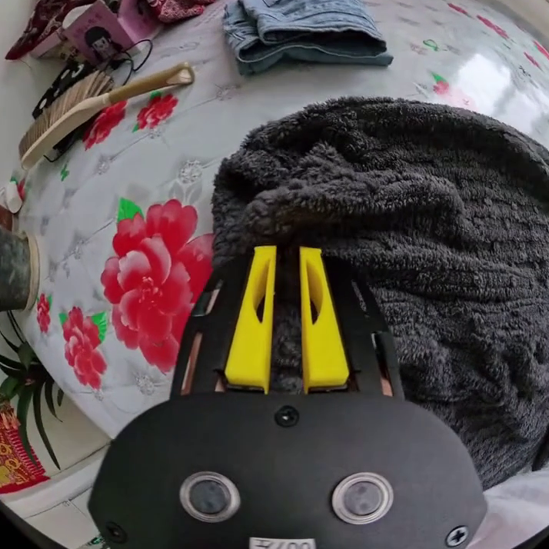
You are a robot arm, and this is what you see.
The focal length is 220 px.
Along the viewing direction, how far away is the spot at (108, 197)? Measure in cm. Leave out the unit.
22.2
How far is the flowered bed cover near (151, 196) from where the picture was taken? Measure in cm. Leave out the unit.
20.9
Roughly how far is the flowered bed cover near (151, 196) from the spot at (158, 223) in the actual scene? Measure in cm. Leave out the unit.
3.6
